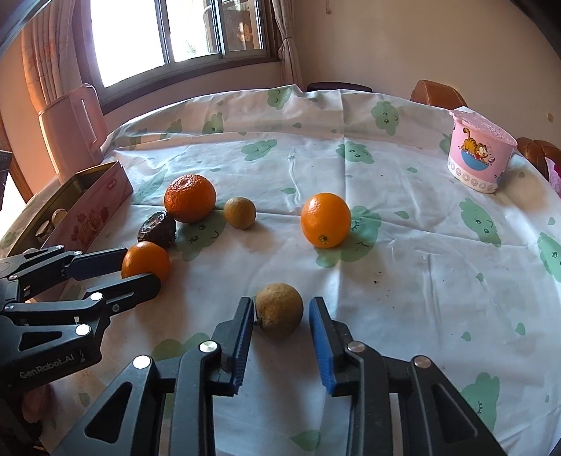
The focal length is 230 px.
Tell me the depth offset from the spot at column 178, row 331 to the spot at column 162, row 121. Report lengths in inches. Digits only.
10.5
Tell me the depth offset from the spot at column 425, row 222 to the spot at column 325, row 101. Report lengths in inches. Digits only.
5.7
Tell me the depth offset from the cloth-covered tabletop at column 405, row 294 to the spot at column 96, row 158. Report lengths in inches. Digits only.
10.4
